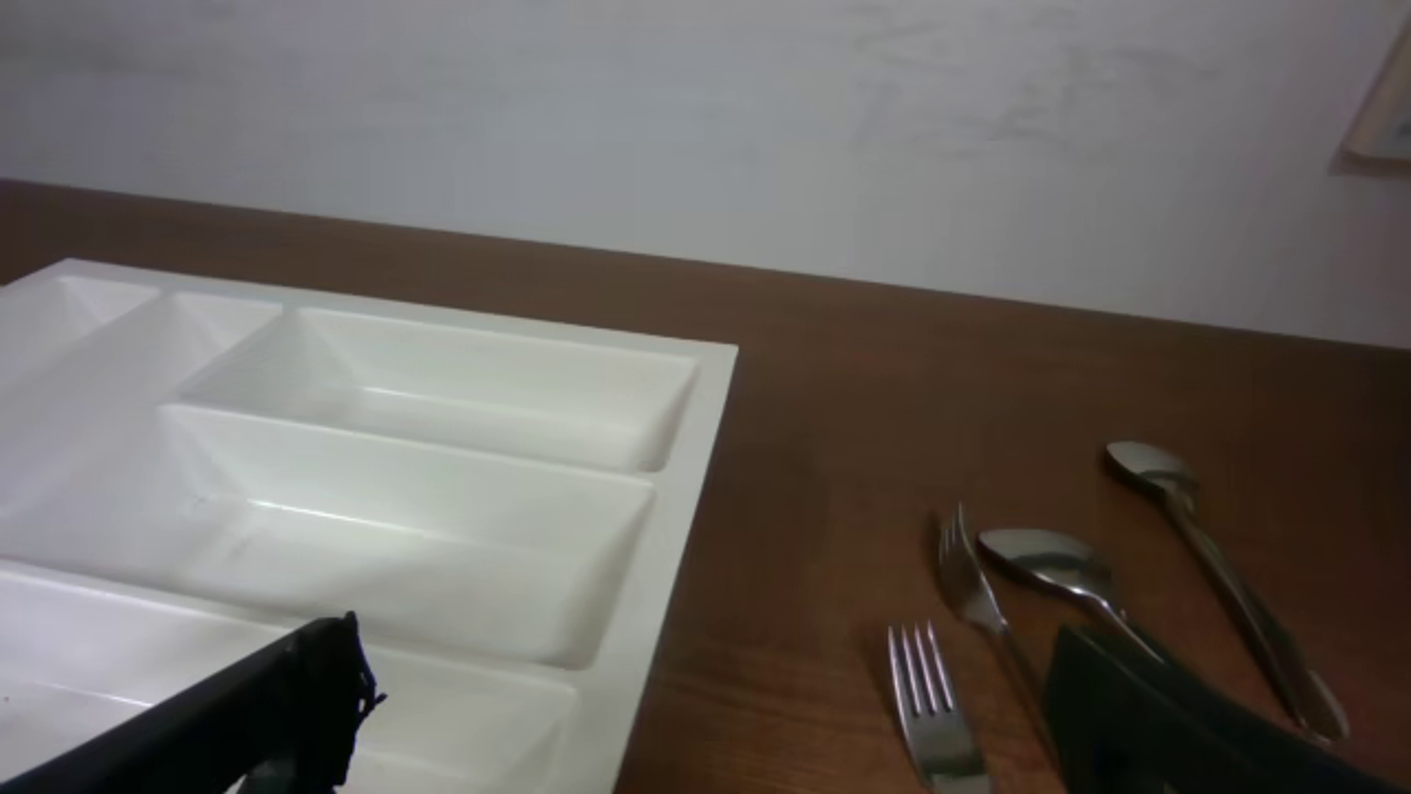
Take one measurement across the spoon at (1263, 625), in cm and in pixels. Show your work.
Real size ≈ 18.1 cm
Opposite edges: (1133, 441), (1343, 738)
Size in pixels = sqrt((1343 - 1133)^2 + (738 - 441)^2) = 364 px
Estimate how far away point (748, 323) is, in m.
0.53
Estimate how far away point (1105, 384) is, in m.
0.49
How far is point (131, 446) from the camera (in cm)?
32.7
